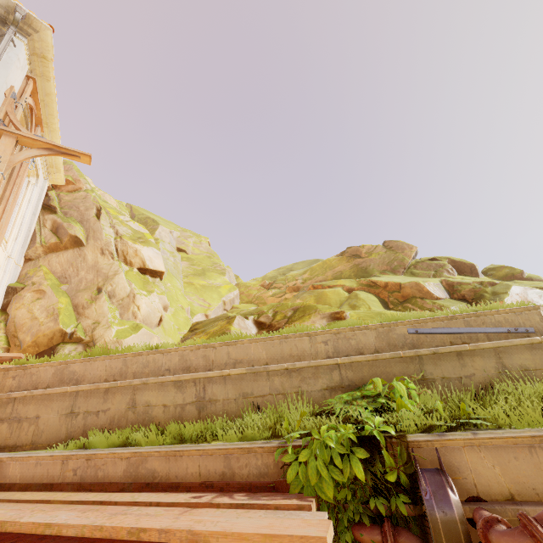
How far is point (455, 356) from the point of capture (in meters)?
4.62

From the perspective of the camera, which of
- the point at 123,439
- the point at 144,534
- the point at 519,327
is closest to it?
the point at 144,534

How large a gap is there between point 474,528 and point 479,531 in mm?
446

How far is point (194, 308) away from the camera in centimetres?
1420

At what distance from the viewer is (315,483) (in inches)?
112

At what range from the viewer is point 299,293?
15.3 meters

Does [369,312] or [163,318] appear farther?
[163,318]

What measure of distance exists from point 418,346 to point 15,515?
19.4ft

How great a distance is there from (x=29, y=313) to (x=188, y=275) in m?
8.27

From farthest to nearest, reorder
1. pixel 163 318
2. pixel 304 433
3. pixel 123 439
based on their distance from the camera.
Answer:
1. pixel 163 318
2. pixel 123 439
3. pixel 304 433

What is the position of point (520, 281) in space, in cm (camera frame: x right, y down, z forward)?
(1313, 51, 1432)

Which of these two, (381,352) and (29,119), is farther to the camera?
(29,119)

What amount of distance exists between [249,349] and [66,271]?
843 centimetres

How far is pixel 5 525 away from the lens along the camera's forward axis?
9.57 ft

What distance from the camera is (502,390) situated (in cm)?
433

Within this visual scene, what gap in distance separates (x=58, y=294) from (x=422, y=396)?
10.5 metres

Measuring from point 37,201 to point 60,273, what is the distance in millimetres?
3395

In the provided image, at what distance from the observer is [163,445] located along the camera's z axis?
13.7 ft

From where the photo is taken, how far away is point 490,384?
435 centimetres

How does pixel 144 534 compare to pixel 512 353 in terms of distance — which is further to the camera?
pixel 512 353

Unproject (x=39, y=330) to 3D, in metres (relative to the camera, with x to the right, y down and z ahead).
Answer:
(-6.96, 1.77, 8.14)

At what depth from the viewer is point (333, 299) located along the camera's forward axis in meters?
13.0

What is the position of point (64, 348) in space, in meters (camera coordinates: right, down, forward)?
(-6.20, 2.29, 8.11)
